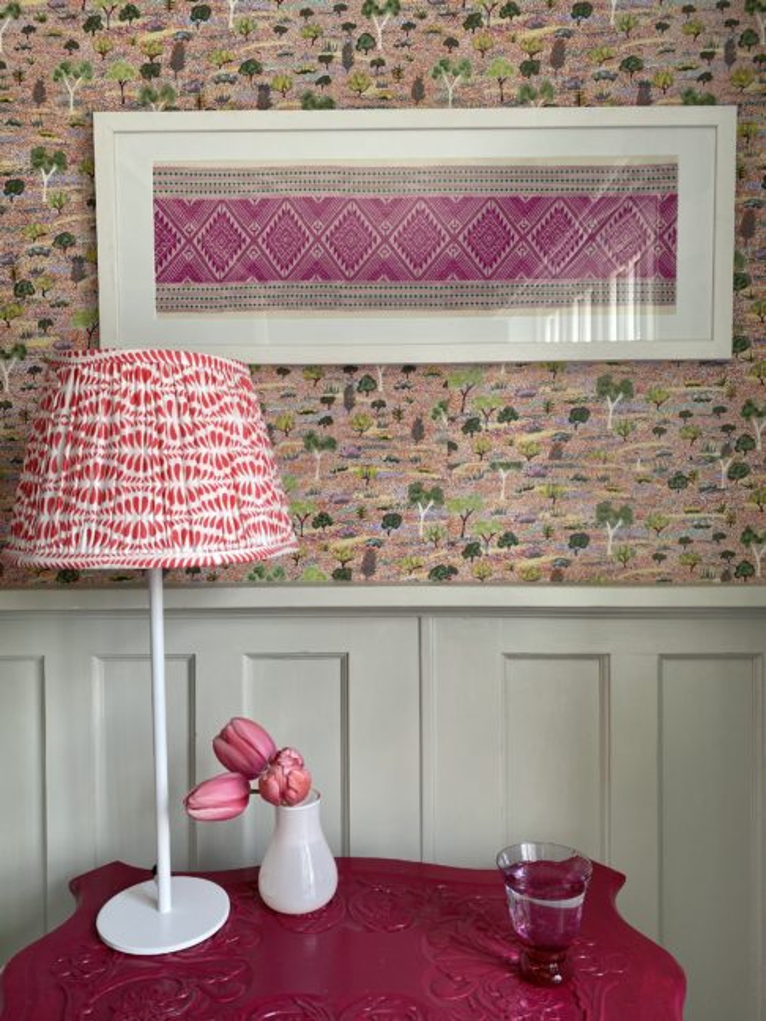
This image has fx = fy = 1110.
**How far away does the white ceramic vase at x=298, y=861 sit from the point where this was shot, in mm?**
The camera is 1248mm from the white ceramic vase at x=298, y=861.

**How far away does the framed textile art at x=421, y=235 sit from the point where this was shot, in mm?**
The camera is 1461mm from the framed textile art at x=421, y=235.

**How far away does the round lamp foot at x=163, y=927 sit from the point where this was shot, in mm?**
The camera is 1207mm from the round lamp foot at x=163, y=927.

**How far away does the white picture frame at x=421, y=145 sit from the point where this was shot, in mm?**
The camera is 1449mm from the white picture frame at x=421, y=145.

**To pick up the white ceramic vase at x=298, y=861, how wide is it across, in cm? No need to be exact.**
Roughly 8cm.

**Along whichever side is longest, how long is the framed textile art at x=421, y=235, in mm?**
Around 837mm long.

